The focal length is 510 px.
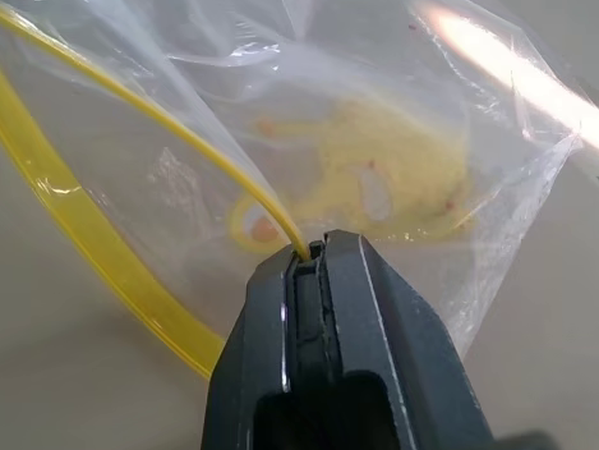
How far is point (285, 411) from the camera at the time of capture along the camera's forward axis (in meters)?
0.063

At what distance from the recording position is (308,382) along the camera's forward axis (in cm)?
6.4

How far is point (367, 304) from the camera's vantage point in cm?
6.8

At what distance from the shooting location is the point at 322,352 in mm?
66

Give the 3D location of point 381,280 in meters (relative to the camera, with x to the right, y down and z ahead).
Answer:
(0.012, 0.008, 0.073)

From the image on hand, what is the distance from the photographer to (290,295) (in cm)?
7.5

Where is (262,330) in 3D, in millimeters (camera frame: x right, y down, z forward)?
(-5, 15, 71)

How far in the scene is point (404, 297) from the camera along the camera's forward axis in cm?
7.1

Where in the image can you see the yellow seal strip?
(124, 92)

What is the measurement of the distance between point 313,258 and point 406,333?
2.5cm

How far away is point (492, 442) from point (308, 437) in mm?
23

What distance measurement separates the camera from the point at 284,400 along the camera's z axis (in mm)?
63

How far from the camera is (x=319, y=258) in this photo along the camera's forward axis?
0.081m
